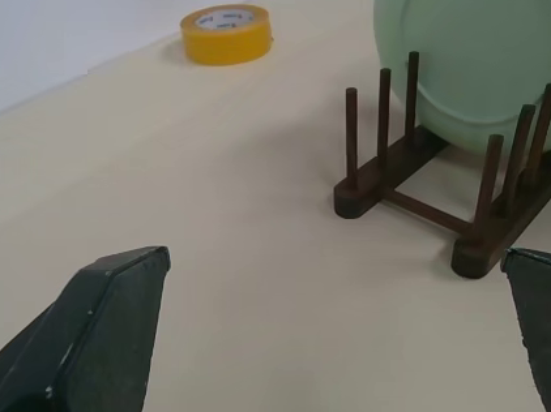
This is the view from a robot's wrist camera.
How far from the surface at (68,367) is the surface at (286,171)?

356mm

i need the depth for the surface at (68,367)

62mm

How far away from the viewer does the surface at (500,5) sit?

303mm

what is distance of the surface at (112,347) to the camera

73mm

